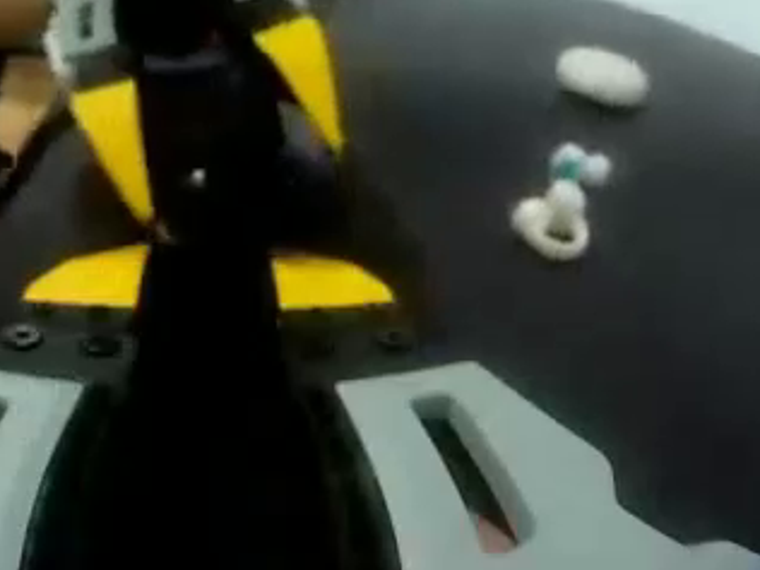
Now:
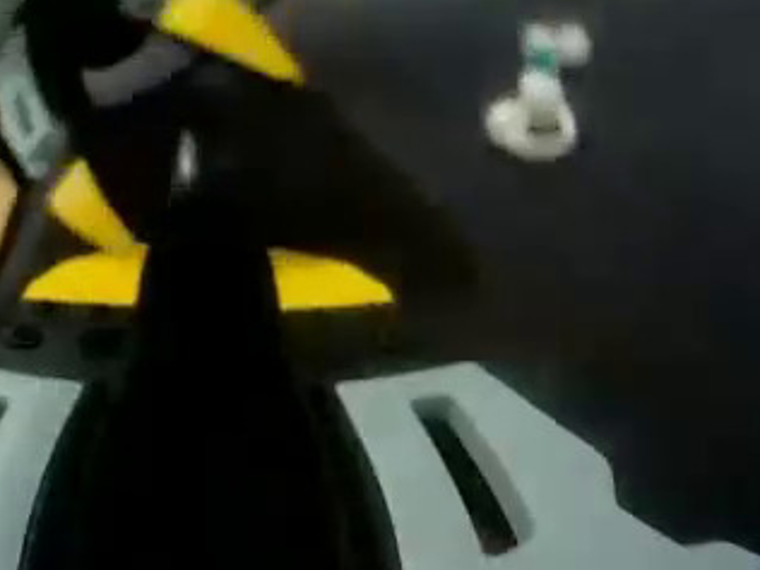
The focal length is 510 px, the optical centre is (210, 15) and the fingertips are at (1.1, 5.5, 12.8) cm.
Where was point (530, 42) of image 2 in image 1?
[556, 153]
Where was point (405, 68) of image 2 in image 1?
[435, 140]
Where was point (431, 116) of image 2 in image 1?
[457, 192]
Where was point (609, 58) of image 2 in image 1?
[627, 189]
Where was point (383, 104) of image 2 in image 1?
[412, 167]
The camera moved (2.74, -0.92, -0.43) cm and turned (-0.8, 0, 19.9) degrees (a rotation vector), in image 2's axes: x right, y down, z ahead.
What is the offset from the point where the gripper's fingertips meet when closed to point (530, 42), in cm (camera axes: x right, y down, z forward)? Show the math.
Same point in image 1: (556, 153)
Lens distortion: too large to triangulate
Depth ≈ 16.2 cm
Right of the camera ≈ 11.8 cm
Down from the camera ≈ 1.0 cm
Offset = (right, down, depth) - fingertips = (11.8, 1.0, 16.2) - (1.1, 5.5, 12.8) = (10.7, -4.5, 3.4) cm
Between the fingers? no
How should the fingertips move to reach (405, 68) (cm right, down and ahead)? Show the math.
Same point in image 1: (435, 140)
Lens distortion: too large to triangulate
Depth ≈ 21.1 cm
Right of the camera ≈ 8.5 cm
Down from the camera ≈ 2.3 cm
Offset = (right, down, depth) - fingertips = (8.5, 2.3, 21.1) - (1.1, 5.5, 12.8) = (7.4, -3.2, 8.3) cm
Between the fingers? no
